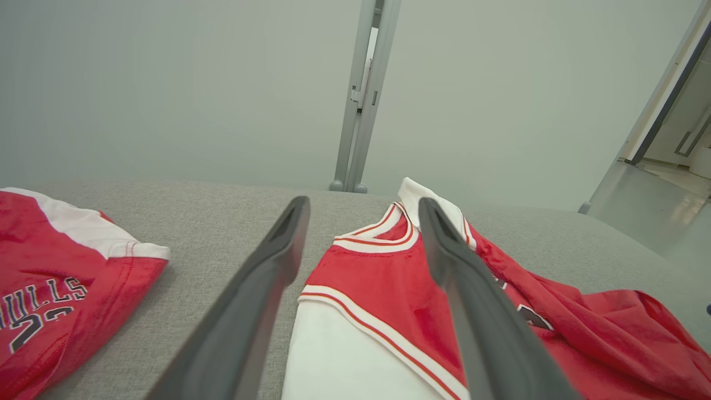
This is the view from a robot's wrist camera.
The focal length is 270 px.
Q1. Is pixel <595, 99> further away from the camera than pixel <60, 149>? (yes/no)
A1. Yes

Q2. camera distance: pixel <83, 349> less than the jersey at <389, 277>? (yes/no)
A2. Yes

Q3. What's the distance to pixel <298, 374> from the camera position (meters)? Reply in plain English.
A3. Pixel <298, 374> sits about 0.180 m away.

